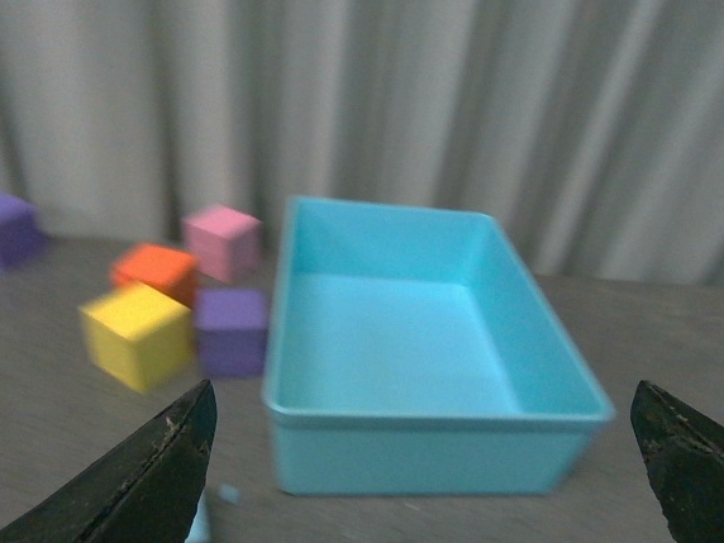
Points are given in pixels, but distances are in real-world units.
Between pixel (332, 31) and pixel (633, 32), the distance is 35.4 cm.
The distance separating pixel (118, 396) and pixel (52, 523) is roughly 41.3 cm.
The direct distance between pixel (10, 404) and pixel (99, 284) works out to 17.8 cm.
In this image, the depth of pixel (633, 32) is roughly 58.7 cm.
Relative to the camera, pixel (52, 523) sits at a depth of 6.3 cm.
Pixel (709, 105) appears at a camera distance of 61.3 cm.
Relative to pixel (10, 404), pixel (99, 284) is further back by 15.1 cm.
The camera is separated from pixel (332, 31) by 56.9 cm.
